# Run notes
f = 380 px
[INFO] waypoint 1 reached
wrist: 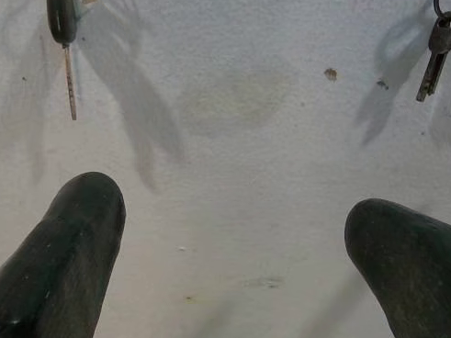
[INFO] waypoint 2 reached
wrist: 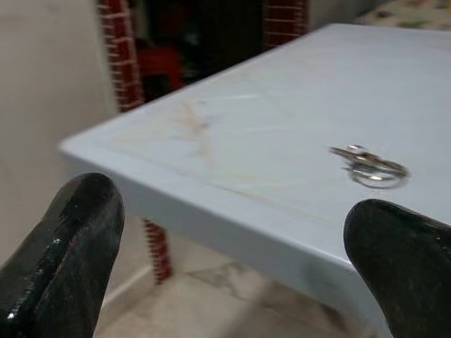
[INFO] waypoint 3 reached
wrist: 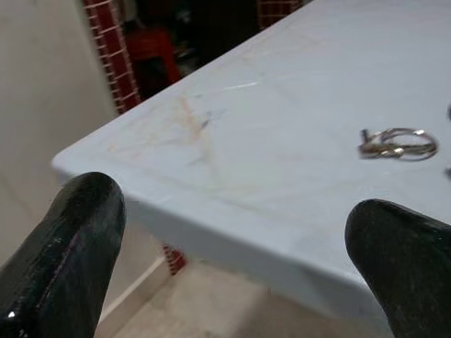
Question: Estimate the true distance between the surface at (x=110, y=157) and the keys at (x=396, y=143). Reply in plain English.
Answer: roughly 25.5 cm

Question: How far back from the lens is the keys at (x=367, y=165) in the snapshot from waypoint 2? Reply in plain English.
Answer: It's 32.1 cm away.

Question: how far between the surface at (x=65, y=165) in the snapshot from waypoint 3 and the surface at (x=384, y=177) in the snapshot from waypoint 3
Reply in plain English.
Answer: Just about 28.4 cm.

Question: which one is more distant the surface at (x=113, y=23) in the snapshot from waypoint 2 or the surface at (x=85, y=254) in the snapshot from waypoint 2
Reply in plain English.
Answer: The surface at (x=113, y=23) in the snapshot from waypoint 2 is the farther one.

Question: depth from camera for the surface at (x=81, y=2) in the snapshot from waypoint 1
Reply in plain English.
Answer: I'd estimate 22.5 cm.

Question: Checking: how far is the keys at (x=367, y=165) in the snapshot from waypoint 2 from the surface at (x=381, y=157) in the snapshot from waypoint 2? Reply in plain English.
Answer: roughly 2.3 cm

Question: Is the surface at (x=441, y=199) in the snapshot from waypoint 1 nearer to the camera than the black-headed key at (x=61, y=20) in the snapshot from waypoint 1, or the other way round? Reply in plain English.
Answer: The black-headed key at (x=61, y=20) in the snapshot from waypoint 1 is closer.

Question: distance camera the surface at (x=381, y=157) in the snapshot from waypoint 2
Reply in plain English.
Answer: Maybe 33.5 cm.

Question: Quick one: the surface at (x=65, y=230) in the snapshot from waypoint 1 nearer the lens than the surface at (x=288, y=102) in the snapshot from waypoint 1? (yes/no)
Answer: Yes.

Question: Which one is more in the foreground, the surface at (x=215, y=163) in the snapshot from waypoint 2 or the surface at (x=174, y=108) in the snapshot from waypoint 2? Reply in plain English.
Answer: The surface at (x=215, y=163) in the snapshot from waypoint 2 is the nearer one.

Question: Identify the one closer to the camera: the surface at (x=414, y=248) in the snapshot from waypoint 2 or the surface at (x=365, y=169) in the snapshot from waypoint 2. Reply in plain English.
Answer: It looks like the surface at (x=414, y=248) in the snapshot from waypoint 2 is nearer.

